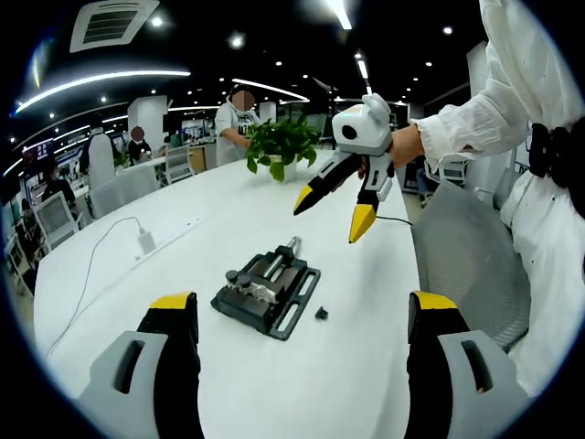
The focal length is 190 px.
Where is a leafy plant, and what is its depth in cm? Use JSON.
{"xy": [289, 139], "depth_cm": 75.7}
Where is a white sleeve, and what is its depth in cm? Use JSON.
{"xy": [224, 114], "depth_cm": 136.4}
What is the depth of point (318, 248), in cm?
41.4
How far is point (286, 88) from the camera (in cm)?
479.3
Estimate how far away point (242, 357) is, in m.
0.190
